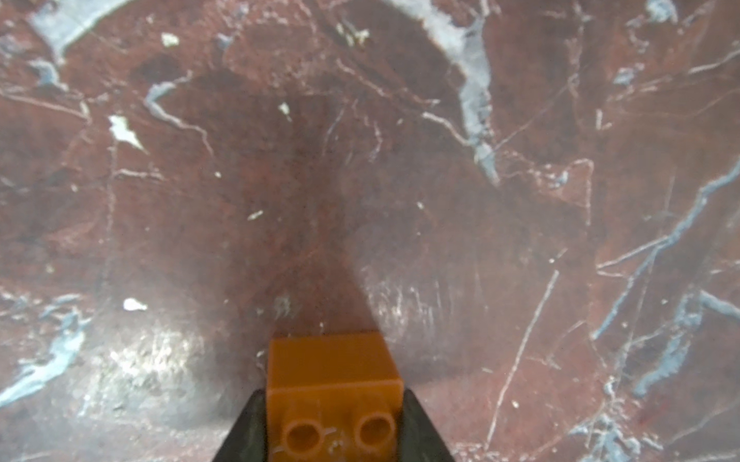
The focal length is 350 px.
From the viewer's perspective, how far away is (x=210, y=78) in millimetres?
74

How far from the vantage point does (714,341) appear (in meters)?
0.139

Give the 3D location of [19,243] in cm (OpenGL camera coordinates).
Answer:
(-8.2, -0.3, -7.3)

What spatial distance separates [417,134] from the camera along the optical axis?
0.297ft

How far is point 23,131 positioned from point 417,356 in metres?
0.114

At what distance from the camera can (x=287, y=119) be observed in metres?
0.081

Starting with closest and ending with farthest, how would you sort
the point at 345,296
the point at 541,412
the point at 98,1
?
the point at 98,1, the point at 345,296, the point at 541,412

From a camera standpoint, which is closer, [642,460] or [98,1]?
[98,1]

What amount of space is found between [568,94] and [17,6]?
0.131m

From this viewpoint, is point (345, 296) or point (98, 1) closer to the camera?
point (98, 1)

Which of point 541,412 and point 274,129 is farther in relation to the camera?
point 541,412

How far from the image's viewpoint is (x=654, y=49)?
0.333ft

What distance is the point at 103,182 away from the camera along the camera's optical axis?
7.4 centimetres

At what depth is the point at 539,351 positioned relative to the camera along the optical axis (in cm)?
12.1

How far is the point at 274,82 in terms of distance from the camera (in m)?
0.078

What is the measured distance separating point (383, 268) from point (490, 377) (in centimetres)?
5.2

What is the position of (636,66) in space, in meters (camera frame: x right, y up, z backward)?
(0.072, 0.042, -0.102)

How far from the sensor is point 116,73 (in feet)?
0.226

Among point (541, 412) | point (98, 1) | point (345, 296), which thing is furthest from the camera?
point (541, 412)

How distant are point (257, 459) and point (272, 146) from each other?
65 millimetres

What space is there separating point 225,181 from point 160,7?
1.48 inches

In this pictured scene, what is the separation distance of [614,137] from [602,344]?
6.3 cm

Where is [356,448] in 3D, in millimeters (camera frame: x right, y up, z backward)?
(-4, -47, -85)
